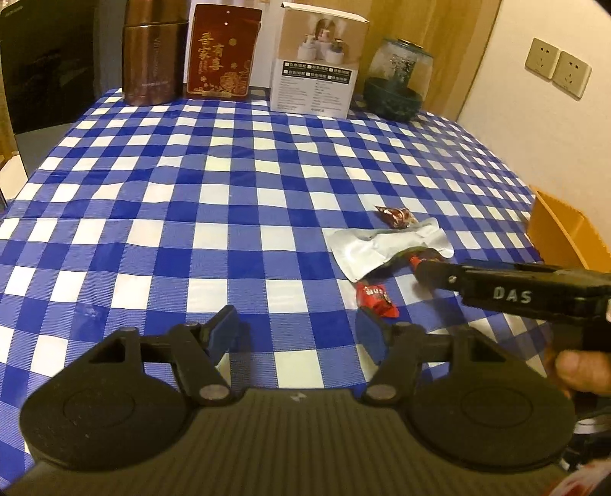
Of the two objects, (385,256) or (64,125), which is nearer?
(385,256)

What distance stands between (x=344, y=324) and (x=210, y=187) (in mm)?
178

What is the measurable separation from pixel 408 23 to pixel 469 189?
401 mm

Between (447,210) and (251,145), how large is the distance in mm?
259

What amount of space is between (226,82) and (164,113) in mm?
117

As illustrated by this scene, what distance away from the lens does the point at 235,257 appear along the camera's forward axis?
0.700ft

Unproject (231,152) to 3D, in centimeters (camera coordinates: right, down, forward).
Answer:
(-7.7, -10.4, 31.8)

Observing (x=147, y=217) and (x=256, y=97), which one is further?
(x=256, y=97)

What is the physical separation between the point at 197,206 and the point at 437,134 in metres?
0.525

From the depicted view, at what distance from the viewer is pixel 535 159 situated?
444mm

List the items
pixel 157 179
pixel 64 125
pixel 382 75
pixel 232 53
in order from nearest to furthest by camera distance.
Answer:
pixel 157 179 < pixel 232 53 < pixel 382 75 < pixel 64 125

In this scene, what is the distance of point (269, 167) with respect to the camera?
311 millimetres

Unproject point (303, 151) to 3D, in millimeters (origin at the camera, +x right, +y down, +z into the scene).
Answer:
(8, -115, 352)

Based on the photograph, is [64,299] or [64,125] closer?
[64,299]

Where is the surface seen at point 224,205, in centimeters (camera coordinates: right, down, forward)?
(-6.6, -3.2, 25.1)

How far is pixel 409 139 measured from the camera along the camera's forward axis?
0.462 m

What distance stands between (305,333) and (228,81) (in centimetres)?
41.6

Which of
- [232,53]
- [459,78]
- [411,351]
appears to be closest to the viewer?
[411,351]

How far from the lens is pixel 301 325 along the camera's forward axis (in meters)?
0.185

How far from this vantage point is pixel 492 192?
39.9 centimetres

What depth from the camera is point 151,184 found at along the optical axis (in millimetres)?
252

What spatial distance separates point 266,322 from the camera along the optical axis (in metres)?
0.181

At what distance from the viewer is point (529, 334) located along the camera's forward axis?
8.01 inches
